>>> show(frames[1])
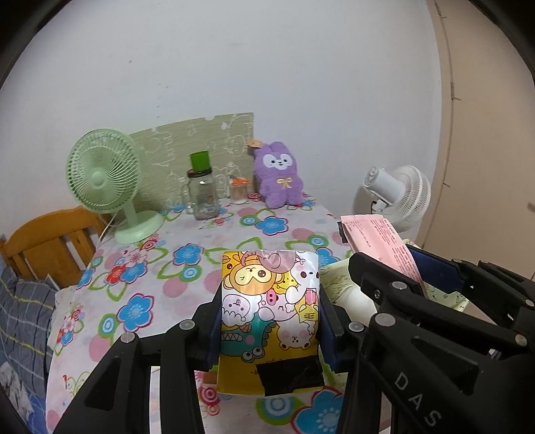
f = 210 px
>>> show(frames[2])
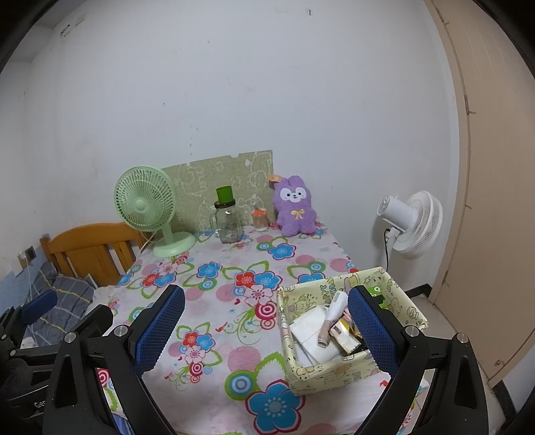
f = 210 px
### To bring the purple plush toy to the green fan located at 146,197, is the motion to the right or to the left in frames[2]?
Left.

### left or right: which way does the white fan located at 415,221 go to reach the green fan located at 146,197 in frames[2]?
Left.

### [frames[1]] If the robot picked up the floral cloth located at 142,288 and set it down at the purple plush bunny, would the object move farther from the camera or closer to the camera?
Farther.

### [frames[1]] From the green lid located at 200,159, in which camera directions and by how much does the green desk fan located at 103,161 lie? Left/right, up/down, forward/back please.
Left by 18.9 centimeters / down by 3.6 centimeters / back by 16.7 centimeters.

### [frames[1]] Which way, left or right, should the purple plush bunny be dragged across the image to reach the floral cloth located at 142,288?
Left.

